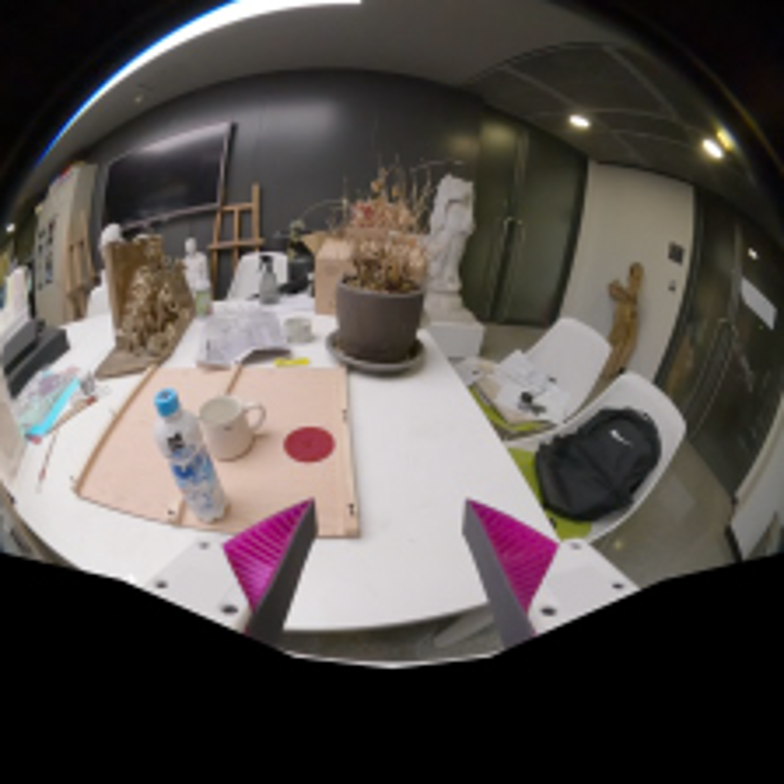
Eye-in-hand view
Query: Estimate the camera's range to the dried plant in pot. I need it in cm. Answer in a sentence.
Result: Relative to the camera, the dried plant in pot sits at a depth of 68 cm.
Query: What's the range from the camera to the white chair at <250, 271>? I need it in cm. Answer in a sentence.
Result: The distance from the camera to the white chair at <250, 271> comes out to 180 cm.
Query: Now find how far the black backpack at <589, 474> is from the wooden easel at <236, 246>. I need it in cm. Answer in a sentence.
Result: Going straight from the wooden easel at <236, 246> to the black backpack at <589, 474> covers 288 cm.
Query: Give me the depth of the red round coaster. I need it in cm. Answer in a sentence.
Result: From where the picture was taken, the red round coaster is about 52 cm away.
